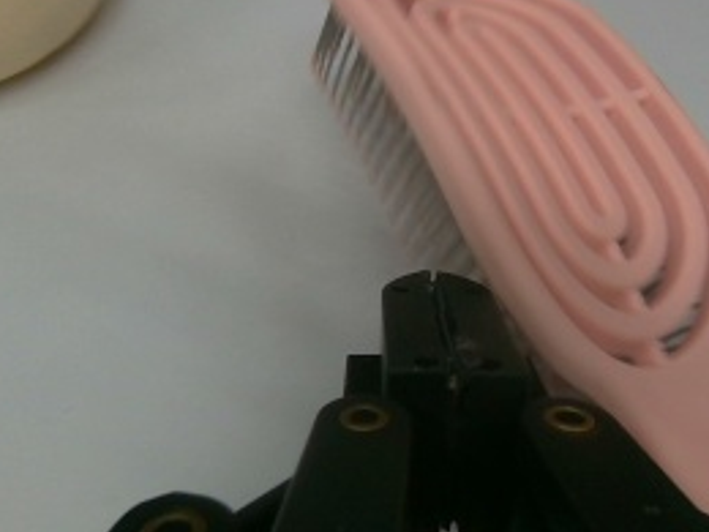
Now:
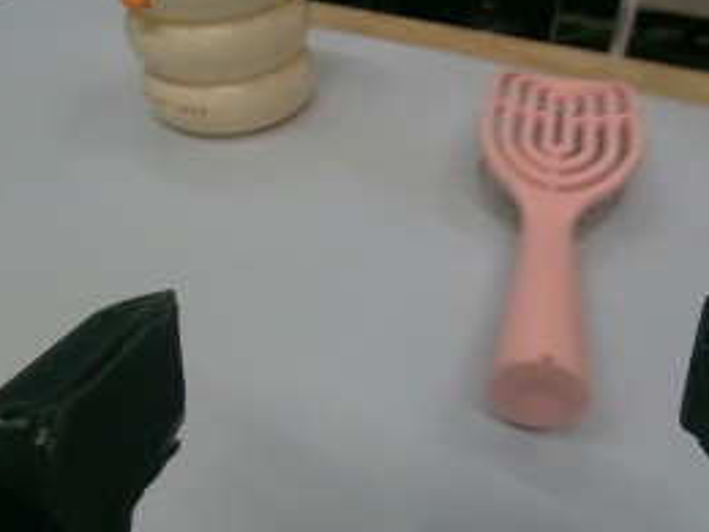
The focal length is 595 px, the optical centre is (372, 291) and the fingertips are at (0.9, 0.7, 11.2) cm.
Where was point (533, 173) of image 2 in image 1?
[593, 309]
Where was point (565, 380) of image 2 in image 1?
out of view
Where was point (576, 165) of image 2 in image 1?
[657, 265]
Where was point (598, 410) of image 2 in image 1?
out of view
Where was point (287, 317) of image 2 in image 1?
out of view
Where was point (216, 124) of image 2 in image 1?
out of view
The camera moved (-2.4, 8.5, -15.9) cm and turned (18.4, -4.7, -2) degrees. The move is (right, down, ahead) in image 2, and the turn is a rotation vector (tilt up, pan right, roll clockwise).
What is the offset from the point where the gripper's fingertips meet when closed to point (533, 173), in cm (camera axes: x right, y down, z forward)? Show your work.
Same point in image 1: (593, 309)
Lens distortion: small
Without the rotation = (593, 309) rotated by (-18.4, 4.7, 2) degrees = (664, 523)
Disparity in y = 523 − 173 = 350 px
Pixels from centre = 523 − 291 = 232 px
Depth = (focal length × move down − pixels from centre × move ahead) ÷ disparity = (595 × 8.5 − 232 × (-15.9)) ÷ 350 = (5057.5 − (-3688.8)) ÷ 350 = 8746.3 ÷ 350 = 25.0 cm
Right of the camera = (x − centre x) × depth ÷ focal length = (533 − 372) × 25.0 ÷ 595 = 6.8 cm
Down from the camera = (y − centre y) × depth ÷ focal length = (173 − 291) × 25.0 ÷ 595 = -5.0 cm
Offset = (right, down, depth) − fingertips = (6.8, -5.0, 25.0) − (0.9, 0.7, 11.2) = (5.9, -5.7, 13.8) cm
Between the fingers? no
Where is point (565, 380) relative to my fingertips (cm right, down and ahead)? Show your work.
Same point in image 1: out of view, so can't triangulate
Depth ≈ 17.5 cm
Right of the camera = (x − centre x) × depth ÷ focal length = (565 − 372) × 17.5 ÷ 595 = 5.7 cm
Down from the camera = (y − centre y) × depth ÷ focal length = (380 − 291) × 17.5 ÷ 595 = 2.6 cm
Offset = (right, down, depth) − fingertips = (5.7, 2.6, 17.5) − (0.9, 0.7, 11.2) = (4.8, 1.9, 6.3) cm
Between the fingers? no
